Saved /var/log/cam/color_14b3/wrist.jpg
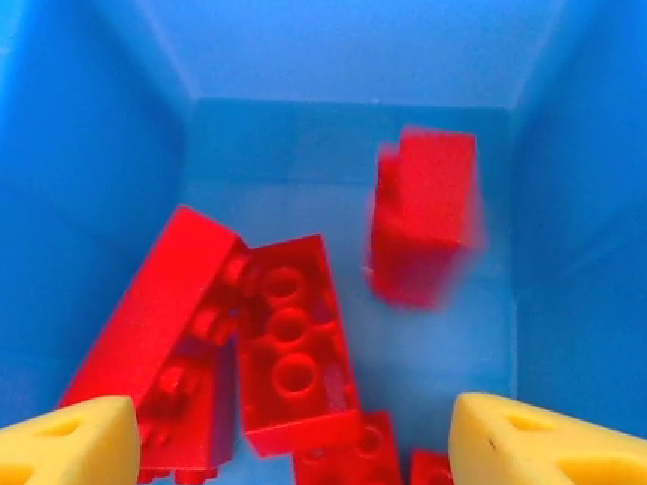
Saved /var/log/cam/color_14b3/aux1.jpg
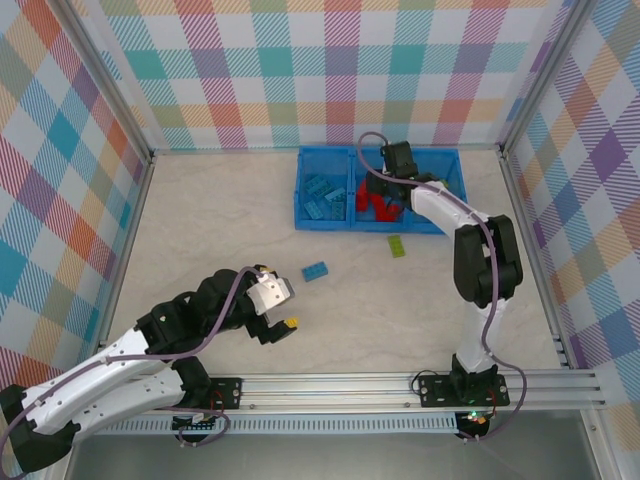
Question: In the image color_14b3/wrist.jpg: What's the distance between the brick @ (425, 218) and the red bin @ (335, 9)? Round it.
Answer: 7cm

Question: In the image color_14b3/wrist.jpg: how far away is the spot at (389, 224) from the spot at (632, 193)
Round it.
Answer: 6cm

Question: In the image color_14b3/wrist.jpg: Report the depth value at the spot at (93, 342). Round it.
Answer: 17cm

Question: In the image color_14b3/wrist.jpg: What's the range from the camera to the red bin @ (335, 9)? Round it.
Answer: 17cm

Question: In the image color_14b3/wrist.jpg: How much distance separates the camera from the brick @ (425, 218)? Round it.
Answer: 16cm

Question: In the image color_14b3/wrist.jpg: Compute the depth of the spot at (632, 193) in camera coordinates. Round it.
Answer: 12cm

